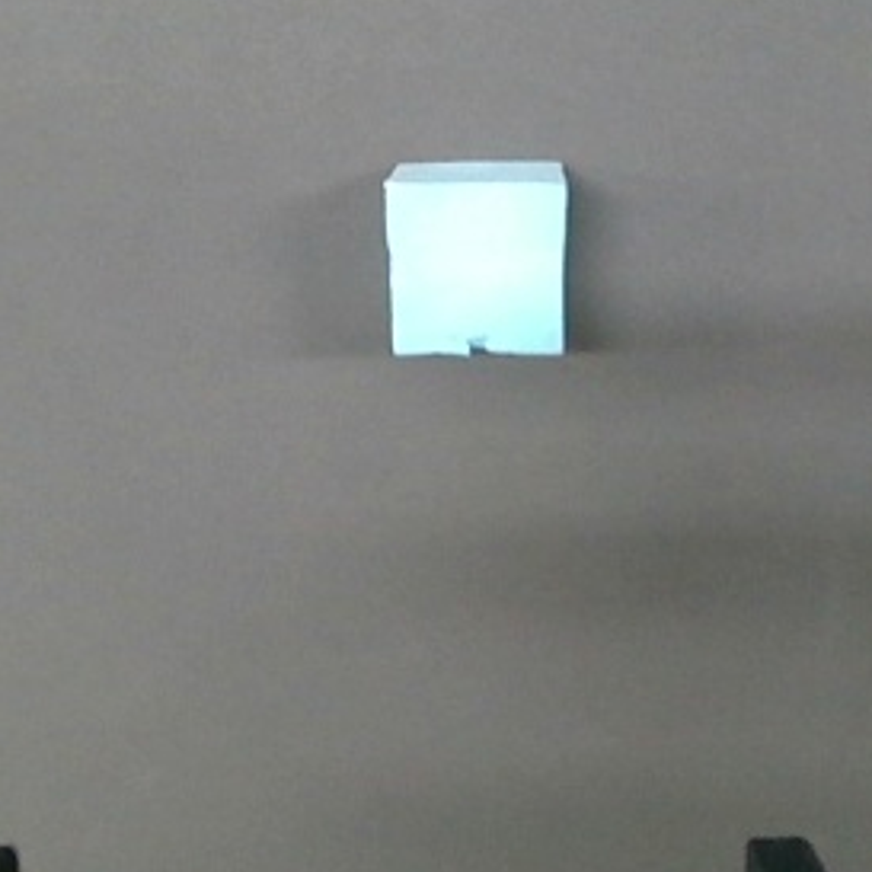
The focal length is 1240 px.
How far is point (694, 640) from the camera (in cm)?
52.7
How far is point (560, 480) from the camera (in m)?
0.506
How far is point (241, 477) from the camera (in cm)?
51.1
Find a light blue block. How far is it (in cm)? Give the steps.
Location: (474, 231)
Endpoints: (391, 257), (563, 257)
Size in pixels = 563 - 391 = 172 px
Real size ≈ 5.7 cm
Distance = focal length × real size / size in pixels = 1240 × 5.7 / 172 = 41.1 cm
